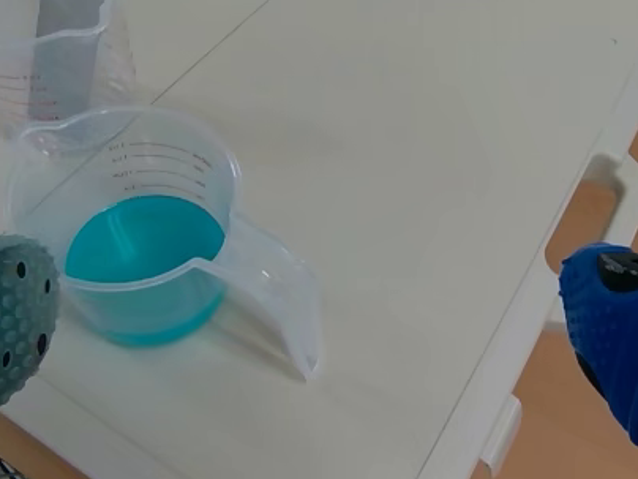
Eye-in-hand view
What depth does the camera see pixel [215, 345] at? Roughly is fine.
32 cm
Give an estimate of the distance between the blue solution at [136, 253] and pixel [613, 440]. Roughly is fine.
41 cm
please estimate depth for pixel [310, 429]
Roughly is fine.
30 cm
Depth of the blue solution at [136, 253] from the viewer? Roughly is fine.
32 cm
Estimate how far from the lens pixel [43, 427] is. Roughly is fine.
29 cm
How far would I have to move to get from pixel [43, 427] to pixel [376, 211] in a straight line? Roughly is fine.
21 cm
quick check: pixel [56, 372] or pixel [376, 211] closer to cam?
pixel [56, 372]
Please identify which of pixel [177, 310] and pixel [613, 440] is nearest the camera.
pixel [177, 310]
